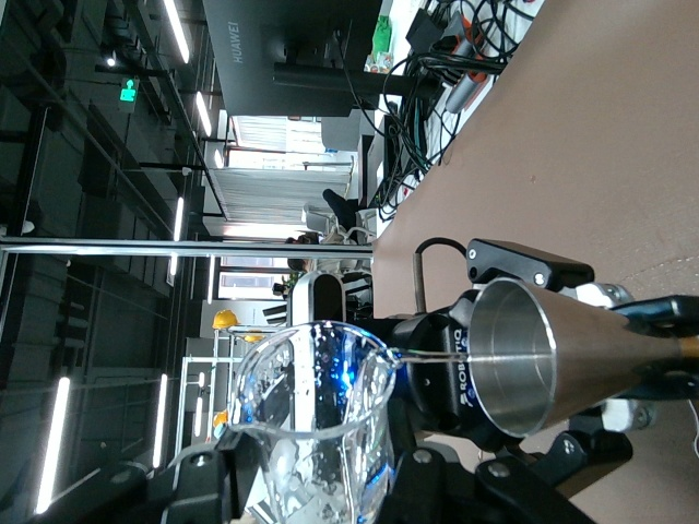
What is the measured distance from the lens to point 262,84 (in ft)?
3.129

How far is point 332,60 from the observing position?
0.884 meters

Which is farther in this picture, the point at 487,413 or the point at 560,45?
the point at 560,45

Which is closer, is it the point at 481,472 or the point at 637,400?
the point at 481,472

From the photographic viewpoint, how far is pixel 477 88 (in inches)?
25.85

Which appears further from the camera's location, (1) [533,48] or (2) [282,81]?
(2) [282,81]

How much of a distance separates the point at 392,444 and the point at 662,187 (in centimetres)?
31.8

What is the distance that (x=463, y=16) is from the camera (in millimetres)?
675

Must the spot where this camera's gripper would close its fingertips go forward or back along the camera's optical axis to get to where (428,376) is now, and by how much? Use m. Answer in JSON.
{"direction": "forward", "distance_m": 0.065}

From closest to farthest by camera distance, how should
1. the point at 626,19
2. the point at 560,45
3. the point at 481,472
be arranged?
the point at 481,472 < the point at 626,19 < the point at 560,45

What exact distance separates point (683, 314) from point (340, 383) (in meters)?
0.123

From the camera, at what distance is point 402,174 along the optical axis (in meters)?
1.033

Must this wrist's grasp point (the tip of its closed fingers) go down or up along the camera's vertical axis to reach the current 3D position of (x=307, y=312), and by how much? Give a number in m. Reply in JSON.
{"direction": "up", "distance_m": 0.031}

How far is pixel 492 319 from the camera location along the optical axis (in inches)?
6.97

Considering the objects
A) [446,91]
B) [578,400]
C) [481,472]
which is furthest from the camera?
[446,91]

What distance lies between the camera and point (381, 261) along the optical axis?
1.284 m

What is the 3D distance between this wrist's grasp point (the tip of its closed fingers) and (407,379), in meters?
0.075

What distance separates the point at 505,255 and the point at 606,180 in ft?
0.751

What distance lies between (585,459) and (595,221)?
0.288m

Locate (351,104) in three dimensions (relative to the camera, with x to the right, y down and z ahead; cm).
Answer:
(-0.2, -39.8, 105.2)

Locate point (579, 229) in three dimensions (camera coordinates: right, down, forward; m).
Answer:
(0.223, -0.033, 0.412)

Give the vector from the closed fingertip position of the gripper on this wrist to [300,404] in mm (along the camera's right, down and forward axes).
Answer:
(-8, -7, -6)

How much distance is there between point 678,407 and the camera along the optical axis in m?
0.302

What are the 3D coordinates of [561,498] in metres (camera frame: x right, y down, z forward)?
(0.048, 0.054, 0.097)

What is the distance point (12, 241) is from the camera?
53.80 inches

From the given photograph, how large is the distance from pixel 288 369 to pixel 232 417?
0.026 meters

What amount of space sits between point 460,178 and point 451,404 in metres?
0.551
